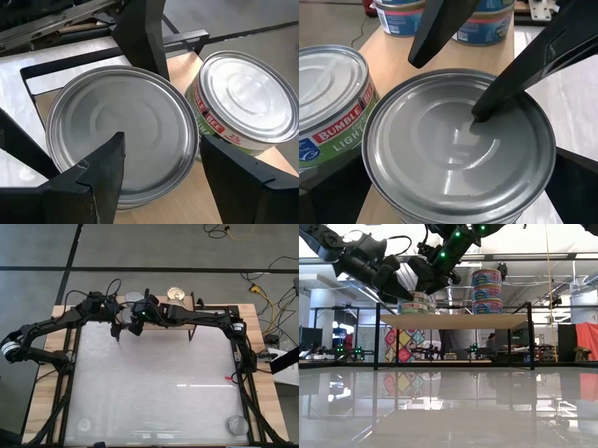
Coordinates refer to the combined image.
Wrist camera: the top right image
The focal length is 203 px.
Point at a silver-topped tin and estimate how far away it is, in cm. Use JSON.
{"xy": [453, 137], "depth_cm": 9.8}
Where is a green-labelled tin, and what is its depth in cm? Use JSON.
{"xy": [301, 102], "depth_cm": 11.5}
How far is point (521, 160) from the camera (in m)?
0.087
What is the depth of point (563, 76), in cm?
41.7
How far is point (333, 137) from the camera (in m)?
0.121
